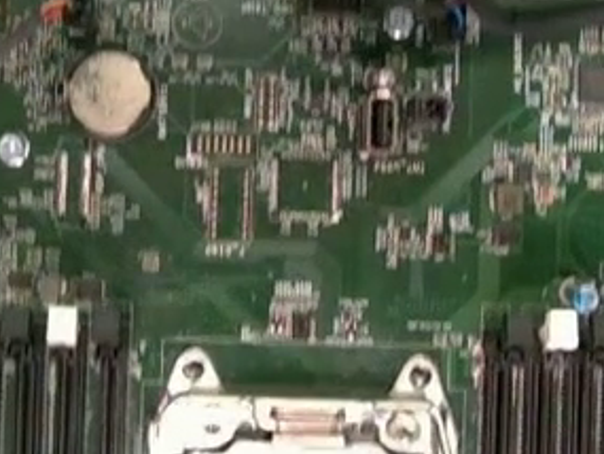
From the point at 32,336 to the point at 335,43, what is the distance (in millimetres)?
101

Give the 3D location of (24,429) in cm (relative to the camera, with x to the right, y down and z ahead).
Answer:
(-6.7, 4.8, 20.3)

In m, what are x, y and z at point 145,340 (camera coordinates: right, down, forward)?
(-0.039, 0.028, 0.208)

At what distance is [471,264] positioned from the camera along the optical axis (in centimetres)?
21.4

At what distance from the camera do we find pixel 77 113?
0.652ft

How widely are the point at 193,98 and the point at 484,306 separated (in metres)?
0.089

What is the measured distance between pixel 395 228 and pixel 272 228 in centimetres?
3.1

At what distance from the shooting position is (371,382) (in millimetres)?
213

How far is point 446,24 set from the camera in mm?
210

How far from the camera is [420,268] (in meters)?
0.213

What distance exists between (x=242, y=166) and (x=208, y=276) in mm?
28

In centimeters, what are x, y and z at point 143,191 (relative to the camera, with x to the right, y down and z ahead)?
(-3.9, -0.9, 20.6)

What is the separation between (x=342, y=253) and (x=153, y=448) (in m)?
0.066

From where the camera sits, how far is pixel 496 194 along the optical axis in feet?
0.696

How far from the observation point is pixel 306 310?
0.211 meters

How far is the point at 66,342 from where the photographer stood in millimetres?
189

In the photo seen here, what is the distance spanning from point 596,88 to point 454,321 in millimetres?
69

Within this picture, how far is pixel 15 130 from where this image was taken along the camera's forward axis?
8.00 inches
